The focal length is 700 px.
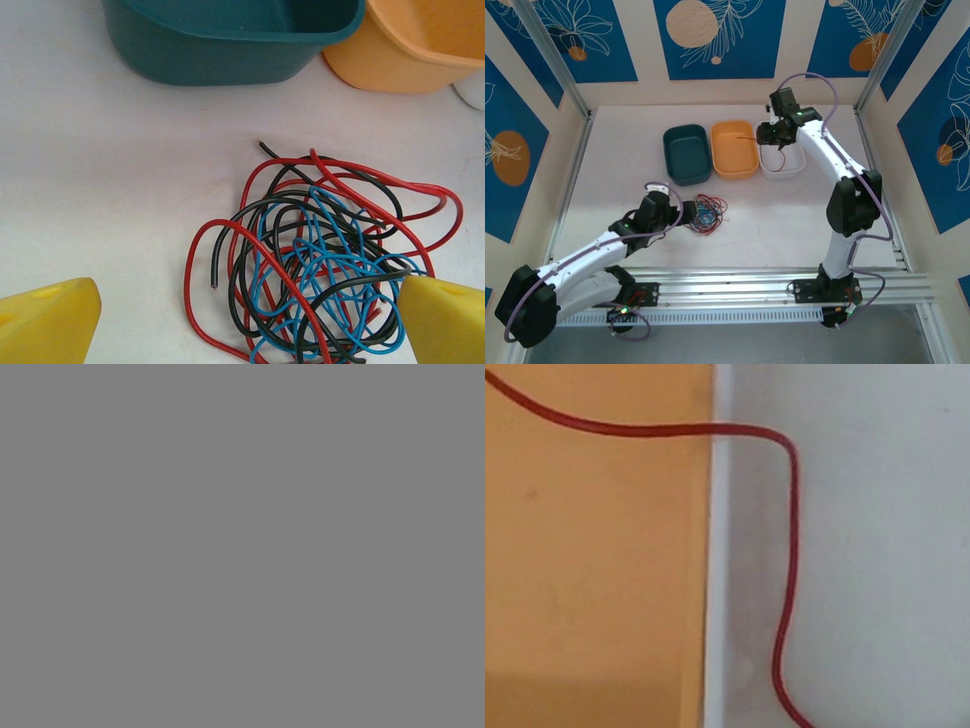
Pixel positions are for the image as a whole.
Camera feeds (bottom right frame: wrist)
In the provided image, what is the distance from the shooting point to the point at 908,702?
25.2cm

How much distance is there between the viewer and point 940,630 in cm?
25.2

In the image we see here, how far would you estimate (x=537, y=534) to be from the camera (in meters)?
0.277

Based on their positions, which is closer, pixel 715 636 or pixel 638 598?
pixel 715 636

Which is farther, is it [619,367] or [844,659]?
[619,367]

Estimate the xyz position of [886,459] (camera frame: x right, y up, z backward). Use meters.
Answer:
(0.059, 0.032, -0.259)

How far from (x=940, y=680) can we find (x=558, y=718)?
0.144 meters

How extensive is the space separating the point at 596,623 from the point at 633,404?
0.284 feet

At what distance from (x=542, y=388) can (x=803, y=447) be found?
107 mm

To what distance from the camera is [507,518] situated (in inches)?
11.00

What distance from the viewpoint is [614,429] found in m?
0.275

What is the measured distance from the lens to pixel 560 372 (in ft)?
0.920

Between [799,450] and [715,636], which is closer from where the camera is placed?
[715,636]

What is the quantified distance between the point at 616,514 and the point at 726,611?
0.290ft

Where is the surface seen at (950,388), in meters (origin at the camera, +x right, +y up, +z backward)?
(0.082, 0.058, -0.258)

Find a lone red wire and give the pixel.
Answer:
(790,575)

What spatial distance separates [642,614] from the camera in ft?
0.877

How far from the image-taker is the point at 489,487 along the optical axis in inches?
11.08
